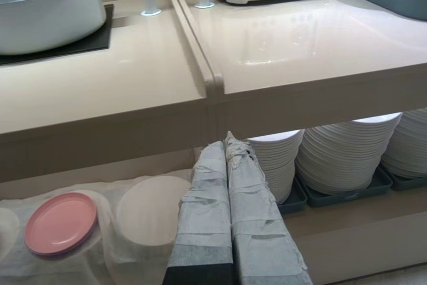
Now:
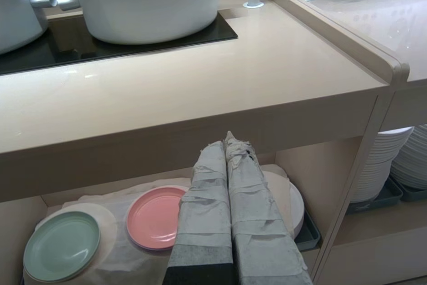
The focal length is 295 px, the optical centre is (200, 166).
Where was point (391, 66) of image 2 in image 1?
[204, 80]
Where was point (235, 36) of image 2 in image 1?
[106, 46]
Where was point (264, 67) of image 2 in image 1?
[107, 79]
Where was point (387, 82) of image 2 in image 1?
[206, 94]
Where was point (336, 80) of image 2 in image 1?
[161, 92]
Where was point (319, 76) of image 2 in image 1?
[149, 88]
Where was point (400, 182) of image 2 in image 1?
[307, 186]
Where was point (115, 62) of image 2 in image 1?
out of view
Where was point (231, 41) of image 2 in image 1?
[102, 51]
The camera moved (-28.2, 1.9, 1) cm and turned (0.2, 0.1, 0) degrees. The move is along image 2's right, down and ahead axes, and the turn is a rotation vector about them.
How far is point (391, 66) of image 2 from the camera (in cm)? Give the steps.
Match in image 1: (204, 80)
Lens distortion: small
Without the rotation = (204, 80) rotated by (-0.2, -0.1, 0) degrees = (203, 81)
Parallax in x = 203 − 391 = -188 px
Pixels from centre = 203 − 200 = 3 px
Depth = (focal length × move right − pixels from centre × move ahead) ÷ parallax = (295 × (-28.2) − 3 × 1) ÷ (-188) = (-8319 − 3) ÷ (-188) = -8322 ÷ (-188) = 44.3 cm
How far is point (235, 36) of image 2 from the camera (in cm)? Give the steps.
Match in image 1: (106, 46)
Lens distortion: small
Without the rotation = (106, 46) rotated by (-0.2, -0.1, 0) degrees = (106, 47)
Parallax in x = 106 − 235 = -129 px
Pixels from centre = 106 − 200 = -94 px
Depth = (focal length × move right − pixels from centre × move ahead) ÷ parallax = (295 × (-28.2) − (-94) × 1) ÷ (-129) = (-8319 − (-94)) ÷ (-129) = -8225 ÷ (-129) = 63.8 cm
